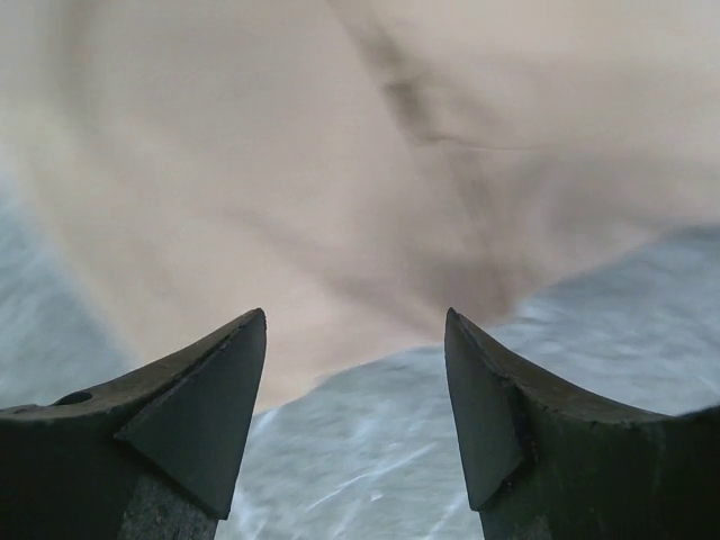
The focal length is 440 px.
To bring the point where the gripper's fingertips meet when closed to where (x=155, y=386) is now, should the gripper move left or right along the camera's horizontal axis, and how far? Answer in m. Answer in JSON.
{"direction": "left", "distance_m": 0.035}

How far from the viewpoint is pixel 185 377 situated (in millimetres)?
88

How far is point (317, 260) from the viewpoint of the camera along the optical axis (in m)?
0.230

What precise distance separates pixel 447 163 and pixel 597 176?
7.2 centimetres

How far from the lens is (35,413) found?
65 millimetres

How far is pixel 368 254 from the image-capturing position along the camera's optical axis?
22.7 centimetres

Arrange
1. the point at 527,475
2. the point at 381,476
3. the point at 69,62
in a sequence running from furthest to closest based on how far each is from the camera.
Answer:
the point at 381,476
the point at 69,62
the point at 527,475

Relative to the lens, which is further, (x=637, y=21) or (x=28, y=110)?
(x=28, y=110)

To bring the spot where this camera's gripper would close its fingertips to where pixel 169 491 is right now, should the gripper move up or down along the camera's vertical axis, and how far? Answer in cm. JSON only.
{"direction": "down", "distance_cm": 2.2}

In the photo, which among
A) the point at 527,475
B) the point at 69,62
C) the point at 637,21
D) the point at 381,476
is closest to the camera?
the point at 527,475

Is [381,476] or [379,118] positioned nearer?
[379,118]

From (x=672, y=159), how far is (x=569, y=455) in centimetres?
20.2

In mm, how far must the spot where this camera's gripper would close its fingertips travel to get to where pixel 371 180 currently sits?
91

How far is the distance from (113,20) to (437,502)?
1.024 ft

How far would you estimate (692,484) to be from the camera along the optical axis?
0.129 feet

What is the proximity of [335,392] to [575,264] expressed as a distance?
14.6 centimetres

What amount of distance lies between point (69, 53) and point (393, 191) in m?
0.169

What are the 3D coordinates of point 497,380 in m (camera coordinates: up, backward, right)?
(-0.022, -0.087, 0.025)

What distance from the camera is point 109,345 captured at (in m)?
0.254

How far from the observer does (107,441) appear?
61 mm

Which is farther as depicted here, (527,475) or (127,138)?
(127,138)

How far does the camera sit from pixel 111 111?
215 millimetres

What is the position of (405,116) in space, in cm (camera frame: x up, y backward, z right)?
(7.1, -20.7, 1.7)

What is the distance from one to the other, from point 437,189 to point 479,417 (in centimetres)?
13.6

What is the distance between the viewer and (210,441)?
0.326ft

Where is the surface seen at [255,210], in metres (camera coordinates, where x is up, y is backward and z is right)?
(0.029, -0.224, -0.057)

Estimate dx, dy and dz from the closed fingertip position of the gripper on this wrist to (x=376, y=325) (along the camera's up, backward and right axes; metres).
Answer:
(-0.013, -0.089, 0.009)
